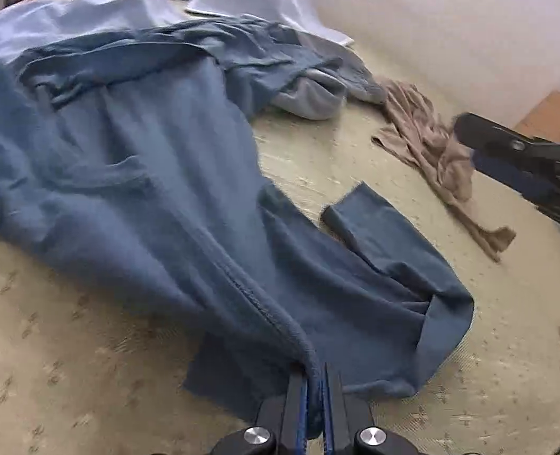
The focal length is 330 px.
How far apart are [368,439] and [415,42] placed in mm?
1520

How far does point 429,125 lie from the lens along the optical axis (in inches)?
23.15

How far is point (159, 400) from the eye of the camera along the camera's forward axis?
0.165 m

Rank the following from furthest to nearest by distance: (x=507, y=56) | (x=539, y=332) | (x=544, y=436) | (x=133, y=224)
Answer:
(x=507, y=56) → (x=539, y=332) → (x=544, y=436) → (x=133, y=224)

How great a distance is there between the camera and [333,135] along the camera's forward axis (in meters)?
0.459

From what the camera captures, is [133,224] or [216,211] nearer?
[133,224]

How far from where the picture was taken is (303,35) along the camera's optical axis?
0.507m

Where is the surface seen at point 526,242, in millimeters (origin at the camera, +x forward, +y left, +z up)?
(606, -573, -7)

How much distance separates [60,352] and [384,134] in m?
0.542

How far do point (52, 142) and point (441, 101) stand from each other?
124.3 cm

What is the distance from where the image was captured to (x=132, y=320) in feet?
0.627

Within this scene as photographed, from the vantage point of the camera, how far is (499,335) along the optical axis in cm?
34.1

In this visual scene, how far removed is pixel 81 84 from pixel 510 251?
72.9 cm

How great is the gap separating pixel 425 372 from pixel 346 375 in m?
0.074

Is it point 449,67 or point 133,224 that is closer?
point 133,224

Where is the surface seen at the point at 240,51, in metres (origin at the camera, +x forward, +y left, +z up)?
(0.407, 0.059, 0.248)

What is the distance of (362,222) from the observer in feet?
1.129

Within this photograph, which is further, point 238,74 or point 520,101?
point 520,101

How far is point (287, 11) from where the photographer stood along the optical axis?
754 mm

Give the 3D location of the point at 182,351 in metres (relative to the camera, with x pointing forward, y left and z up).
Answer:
(0.191, 0.064, -0.076)

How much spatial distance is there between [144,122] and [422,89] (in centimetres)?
107.1

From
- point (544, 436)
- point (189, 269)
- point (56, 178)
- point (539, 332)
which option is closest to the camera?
point (189, 269)

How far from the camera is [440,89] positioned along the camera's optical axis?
49.54 inches
